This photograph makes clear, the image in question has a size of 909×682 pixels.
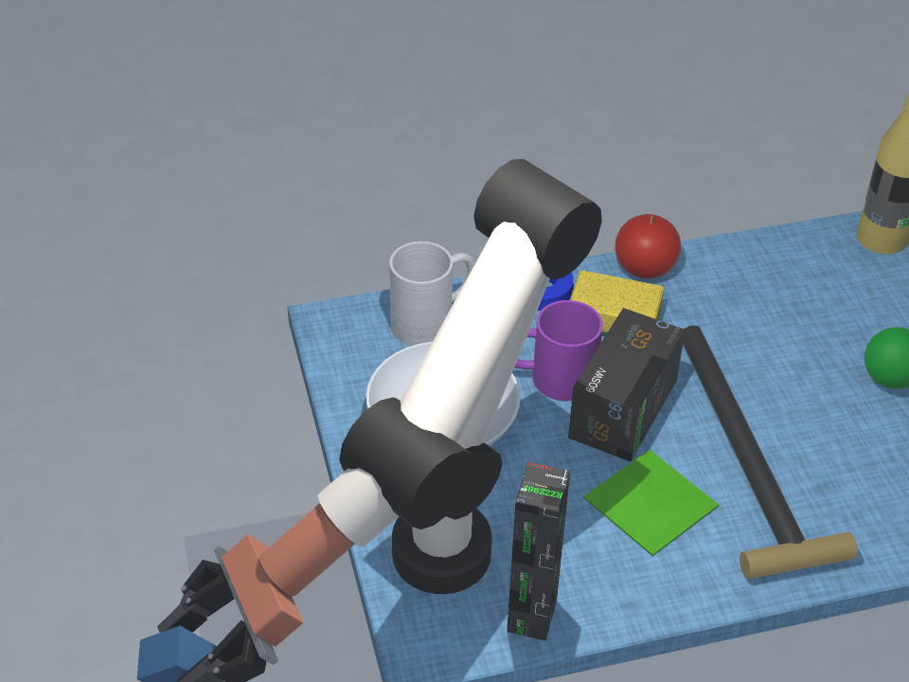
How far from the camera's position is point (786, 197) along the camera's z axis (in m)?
3.325

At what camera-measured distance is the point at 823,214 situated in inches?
129.39

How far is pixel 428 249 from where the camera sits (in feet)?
5.513

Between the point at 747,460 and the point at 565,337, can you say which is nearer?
the point at 747,460

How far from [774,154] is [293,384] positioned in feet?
4.082

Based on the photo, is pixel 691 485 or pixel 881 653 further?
pixel 881 653

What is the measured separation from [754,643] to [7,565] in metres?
1.255

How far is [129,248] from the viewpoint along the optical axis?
125.09 inches

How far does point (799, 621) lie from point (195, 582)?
1.926ft

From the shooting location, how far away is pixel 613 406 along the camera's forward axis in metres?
1.541

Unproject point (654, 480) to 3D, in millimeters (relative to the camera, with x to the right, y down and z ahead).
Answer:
(203, 142, 1562)

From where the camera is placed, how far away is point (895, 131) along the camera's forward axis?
1719 mm

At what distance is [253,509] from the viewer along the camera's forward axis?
2.699m

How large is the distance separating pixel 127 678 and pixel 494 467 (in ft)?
4.182

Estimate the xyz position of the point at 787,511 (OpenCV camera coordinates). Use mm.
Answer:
(326, 167, 1508)

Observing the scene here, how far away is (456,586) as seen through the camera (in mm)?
1454

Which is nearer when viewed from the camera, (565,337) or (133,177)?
(565,337)
